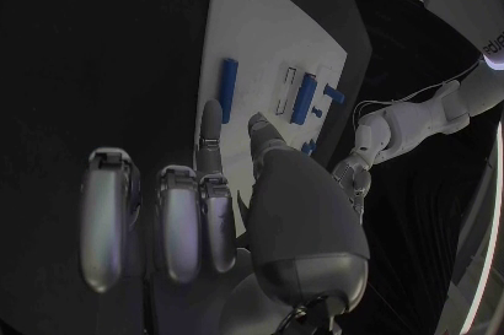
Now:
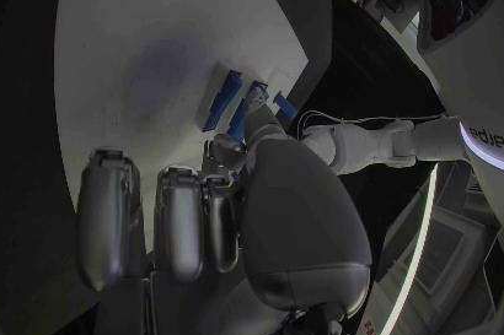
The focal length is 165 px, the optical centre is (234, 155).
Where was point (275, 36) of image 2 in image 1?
[313, 38]
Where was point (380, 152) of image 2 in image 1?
[434, 121]
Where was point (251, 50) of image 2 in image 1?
[298, 52]
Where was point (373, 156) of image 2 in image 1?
[427, 127]
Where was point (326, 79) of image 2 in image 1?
[374, 70]
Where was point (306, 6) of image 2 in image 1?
[331, 8]
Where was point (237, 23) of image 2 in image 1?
[286, 35]
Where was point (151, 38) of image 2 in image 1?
[242, 51]
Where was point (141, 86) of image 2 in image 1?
[238, 80]
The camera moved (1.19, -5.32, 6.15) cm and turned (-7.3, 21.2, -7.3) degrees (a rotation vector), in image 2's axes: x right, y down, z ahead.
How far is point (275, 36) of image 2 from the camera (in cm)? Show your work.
Same point in image 1: (313, 38)
Lens distortion: too large to triangulate
Depth ≈ 17.1 cm
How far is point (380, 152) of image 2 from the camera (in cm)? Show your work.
Same point in image 1: (434, 121)
Lens distortion: too large to triangulate
Depth ≈ 37.7 cm
